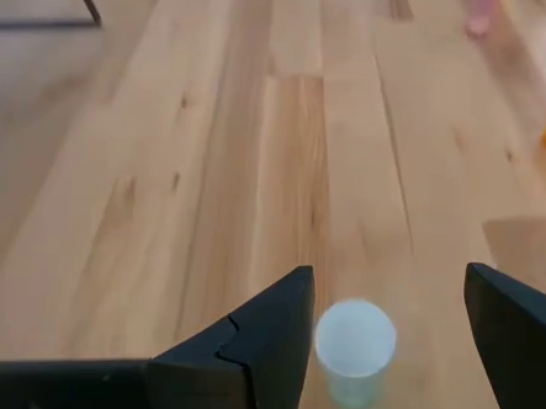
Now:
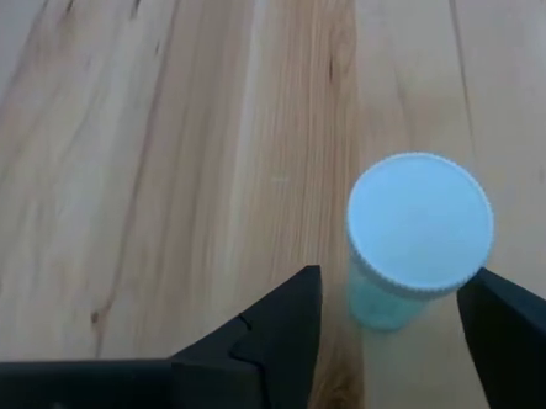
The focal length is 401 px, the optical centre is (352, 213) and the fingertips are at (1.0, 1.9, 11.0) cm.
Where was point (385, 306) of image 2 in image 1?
[355, 387]
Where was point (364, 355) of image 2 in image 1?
out of view
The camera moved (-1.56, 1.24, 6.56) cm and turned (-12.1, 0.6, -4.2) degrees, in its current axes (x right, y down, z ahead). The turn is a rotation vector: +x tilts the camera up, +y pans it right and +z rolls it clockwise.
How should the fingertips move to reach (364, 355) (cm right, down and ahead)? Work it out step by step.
Same point in image 1: out of view, so can't triangulate
Depth by eye ≈ 12.1 cm
Right of the camera = (x - centre x) × depth / focal length = (364 - 352) × 12.1 / 401 = 0.4 cm
Down from the camera = (y - centre y) × depth / focal length = (355 - 213) × 12.1 / 401 = 4.3 cm
From the fingertips = (right, down, depth) - fingertips = (0.4, 4.3, 12.1) - (1.0, 1.9, 11.0) = (-0.6, 2.4, 1.1) cm
Is that point where the fingertips would close? no
